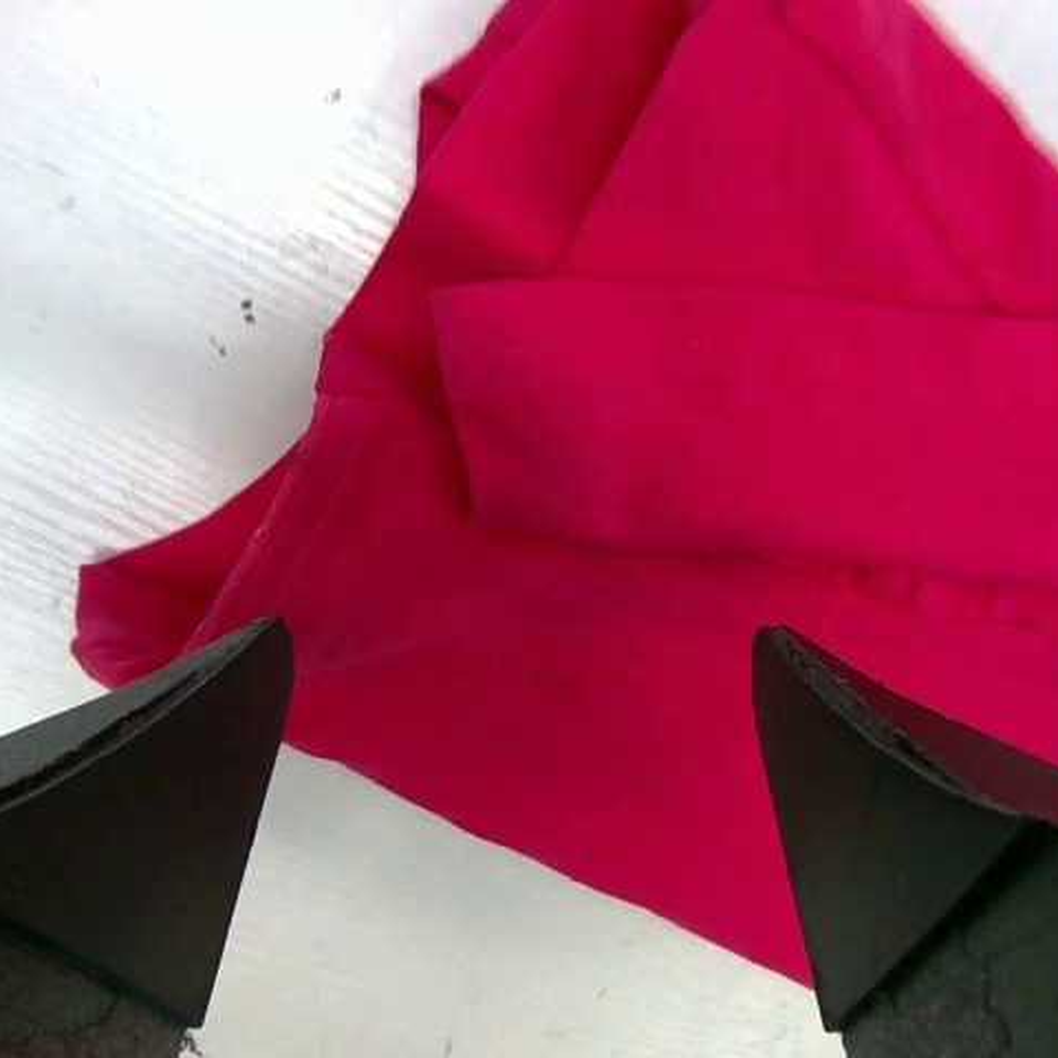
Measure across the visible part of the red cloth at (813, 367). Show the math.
Physical size: about 23.9 cm
Edge pixels: (591, 884), (949, 52)
Size in pixels = sqrt((949 - 591)^2 + (884 - 52)^2) = 906 px
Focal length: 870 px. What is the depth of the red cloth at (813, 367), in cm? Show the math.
Depth = focal length * physical size / size in pixels = 870 * 23.9 / 906 = 23.0 cm
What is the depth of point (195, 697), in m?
0.108
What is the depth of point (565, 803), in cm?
23.9
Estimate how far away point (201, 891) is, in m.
0.111
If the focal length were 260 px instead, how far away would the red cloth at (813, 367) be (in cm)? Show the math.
Depth = focal length * physical size / size in pixels = 260 * 23.9 / 906 = 6.9 cm
